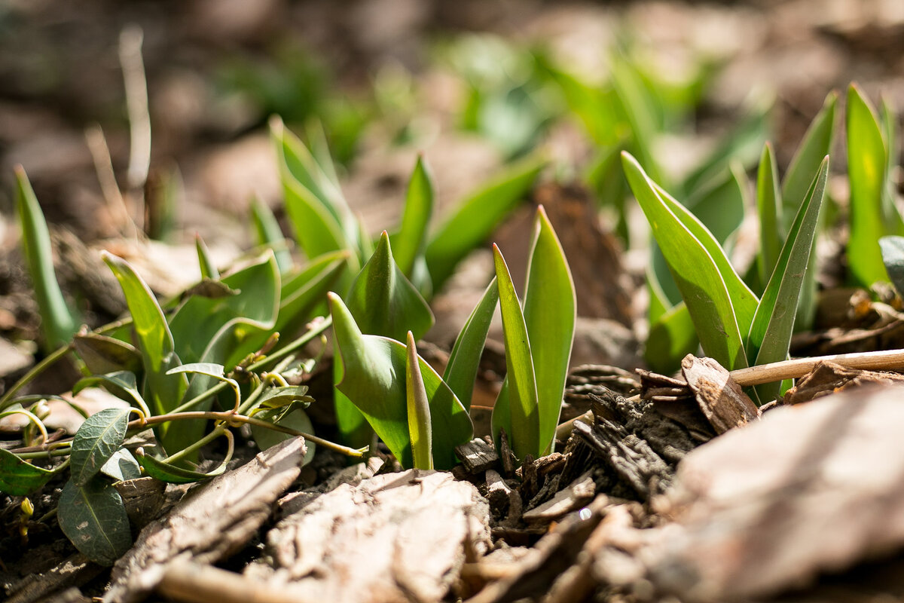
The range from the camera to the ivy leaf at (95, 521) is 11 inches.
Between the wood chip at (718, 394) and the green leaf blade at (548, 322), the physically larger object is the green leaf blade.
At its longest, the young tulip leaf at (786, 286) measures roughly 3 inches.
